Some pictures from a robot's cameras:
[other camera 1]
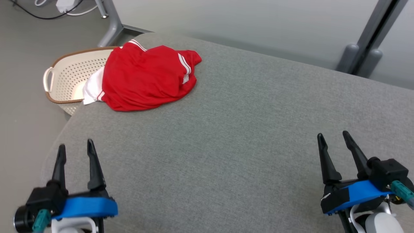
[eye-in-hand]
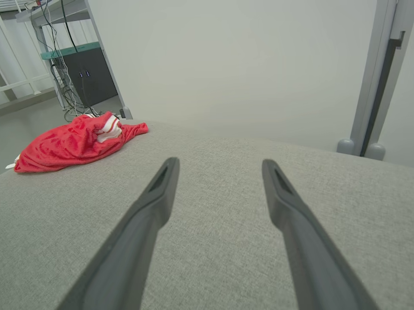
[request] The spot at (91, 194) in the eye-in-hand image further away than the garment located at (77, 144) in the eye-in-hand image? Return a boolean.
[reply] false
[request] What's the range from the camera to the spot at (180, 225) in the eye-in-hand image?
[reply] 22.5 cm
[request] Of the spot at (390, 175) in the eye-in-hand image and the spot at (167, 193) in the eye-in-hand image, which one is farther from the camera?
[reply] the spot at (390, 175) in the eye-in-hand image
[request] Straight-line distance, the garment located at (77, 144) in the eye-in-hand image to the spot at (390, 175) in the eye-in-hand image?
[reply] 48.1 cm
